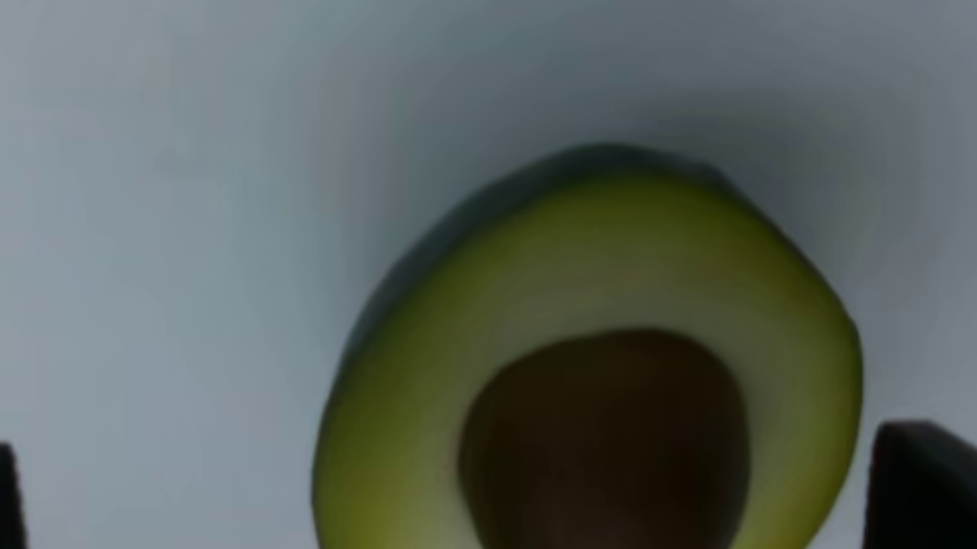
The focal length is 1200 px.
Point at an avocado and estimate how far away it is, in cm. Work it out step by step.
Location: (587, 439)
Opposite edges: (328, 401), (859, 401)
Apparent size = 859 - 328 = 531 px
Real size: about 6.5 cm
Distance from the camera = focal length * real size / apparent size = 1200 * 6.5 / 531 = 14.7 cm
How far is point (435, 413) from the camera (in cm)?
14.7
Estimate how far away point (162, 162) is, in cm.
18.6
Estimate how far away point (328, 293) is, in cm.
18.9
